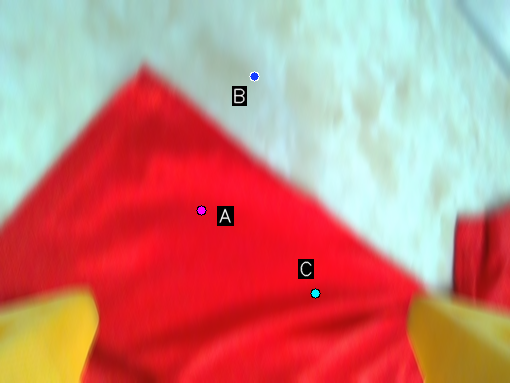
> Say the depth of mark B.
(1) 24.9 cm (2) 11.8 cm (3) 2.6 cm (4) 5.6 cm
1
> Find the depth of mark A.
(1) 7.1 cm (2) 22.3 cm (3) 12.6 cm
2
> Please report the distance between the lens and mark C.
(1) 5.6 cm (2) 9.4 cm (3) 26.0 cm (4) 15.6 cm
3
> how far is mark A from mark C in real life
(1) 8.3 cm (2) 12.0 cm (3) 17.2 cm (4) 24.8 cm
2
